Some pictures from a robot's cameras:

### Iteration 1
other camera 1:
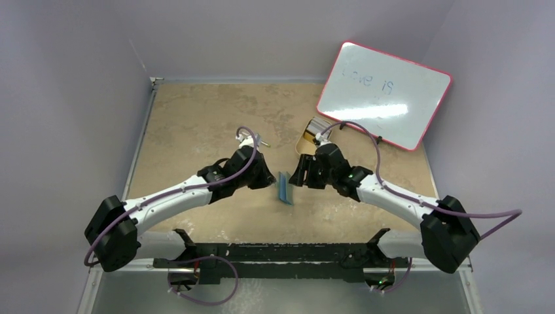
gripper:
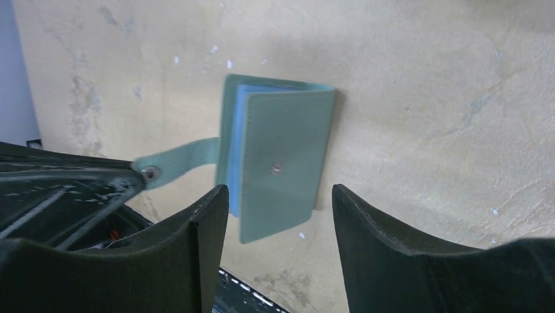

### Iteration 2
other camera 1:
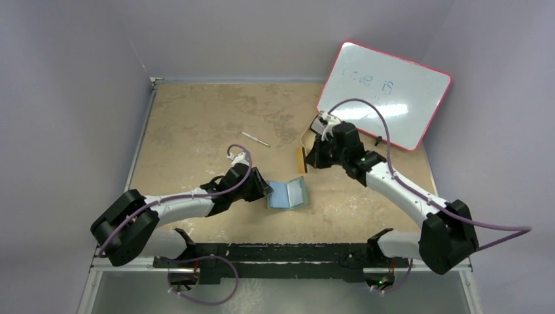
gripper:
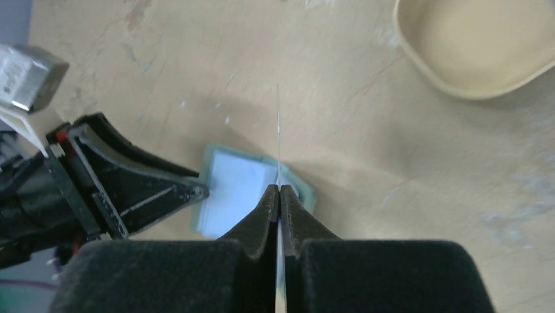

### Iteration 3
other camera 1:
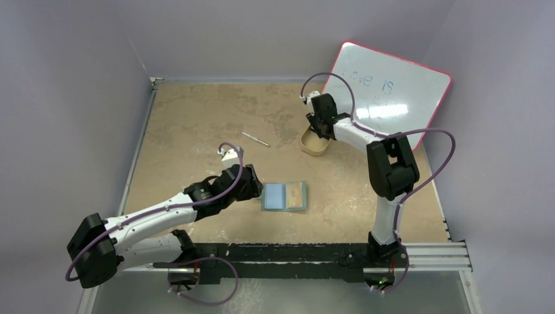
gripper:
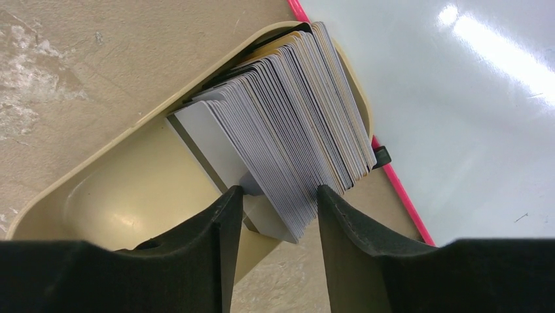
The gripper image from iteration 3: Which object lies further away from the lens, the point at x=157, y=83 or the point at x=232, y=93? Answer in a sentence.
When the point at x=157, y=83 and the point at x=232, y=93 are compared by camera distance, the farther is the point at x=157, y=83.
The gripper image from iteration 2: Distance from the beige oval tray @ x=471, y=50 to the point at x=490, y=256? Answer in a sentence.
The distance of the point at x=490, y=256 from the beige oval tray @ x=471, y=50 is about 156 millimetres.
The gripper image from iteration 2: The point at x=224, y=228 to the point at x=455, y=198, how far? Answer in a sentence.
The distance from the point at x=224, y=228 to the point at x=455, y=198 is 215 millimetres.
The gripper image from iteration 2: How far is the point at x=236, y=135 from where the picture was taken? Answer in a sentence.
The distance from the camera to the point at x=236, y=135 is 315 millimetres.
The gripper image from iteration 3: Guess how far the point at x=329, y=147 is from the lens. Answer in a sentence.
The estimated depth of the point at x=329, y=147 from the camera is 148 millimetres.
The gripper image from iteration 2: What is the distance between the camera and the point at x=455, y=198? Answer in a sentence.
Seen from the camera, the point at x=455, y=198 lies at a depth of 222 millimetres.
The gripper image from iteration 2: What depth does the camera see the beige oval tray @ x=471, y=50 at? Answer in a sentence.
The distance between the lens and the beige oval tray @ x=471, y=50 is 205 millimetres.
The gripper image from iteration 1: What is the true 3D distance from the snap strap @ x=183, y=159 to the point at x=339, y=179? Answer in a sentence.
Taking depth into account, the snap strap @ x=183, y=159 and the point at x=339, y=179 are 116 millimetres apart.
